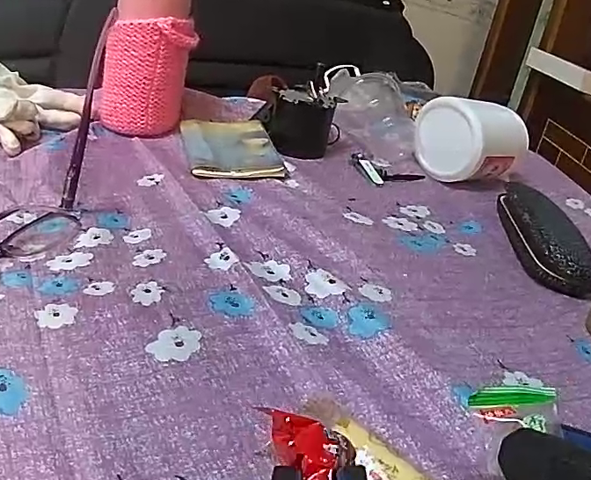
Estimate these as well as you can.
From the lens, the spot at <204, 125> is about 50.6 centimetres away.
From the lens, the spot at <89, 169> is about 41.0 centimetres away.
From the lens, the spot at <407, 176> is about 51.0 centimetres away.
From the lens, the spot at <558, 147> is about 129.6 centimetres away.
From the lens, the spot at <227, 304> is about 28.2 centimetres away.
